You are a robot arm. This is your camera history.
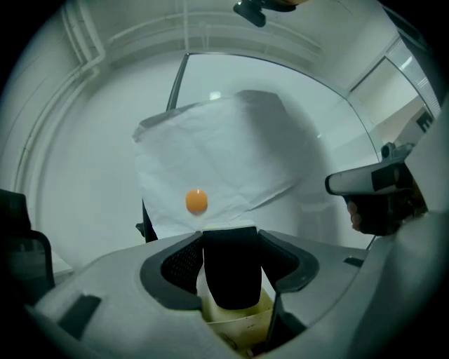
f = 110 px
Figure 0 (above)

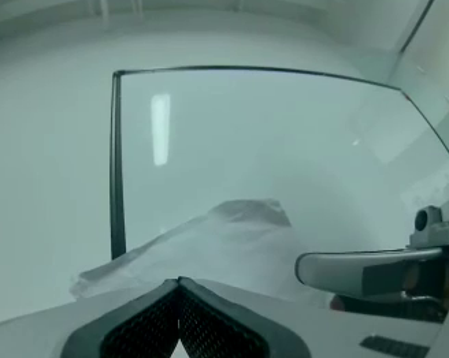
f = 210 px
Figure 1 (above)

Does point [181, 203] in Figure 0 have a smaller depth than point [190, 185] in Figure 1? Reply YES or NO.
YES

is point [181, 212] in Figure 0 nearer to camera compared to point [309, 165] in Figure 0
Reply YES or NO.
YES

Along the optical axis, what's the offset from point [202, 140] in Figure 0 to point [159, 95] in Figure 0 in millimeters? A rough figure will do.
~32 mm

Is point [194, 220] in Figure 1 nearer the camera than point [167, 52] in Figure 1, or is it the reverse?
Point [194, 220] in Figure 1

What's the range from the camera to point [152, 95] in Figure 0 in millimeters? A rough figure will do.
~189 mm

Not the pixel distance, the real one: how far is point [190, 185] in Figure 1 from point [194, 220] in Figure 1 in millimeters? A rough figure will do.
~61 mm

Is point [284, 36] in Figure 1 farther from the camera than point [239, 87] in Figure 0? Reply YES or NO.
YES

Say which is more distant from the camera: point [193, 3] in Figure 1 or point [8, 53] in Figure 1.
Point [193, 3] in Figure 1

